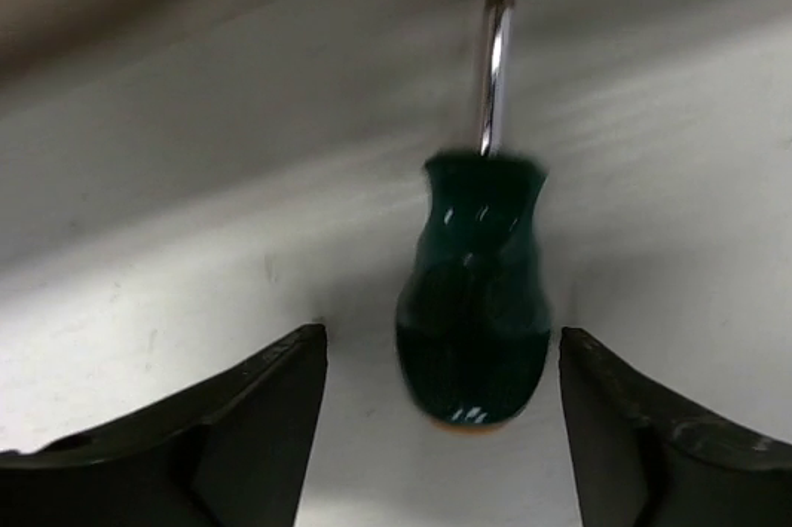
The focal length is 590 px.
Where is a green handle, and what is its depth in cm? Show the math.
Pixel: (474, 321)
Edge pixels: (474, 152), (474, 426)
Apparent span = 426 - 152 = 274 px
True span ≈ 5.8 cm
Distance from the camera = focal length × true span / apparent span = 590 × 5.8 / 274 = 12.5 cm
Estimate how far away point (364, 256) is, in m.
0.143
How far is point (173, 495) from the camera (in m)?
0.074
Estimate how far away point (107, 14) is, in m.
0.122
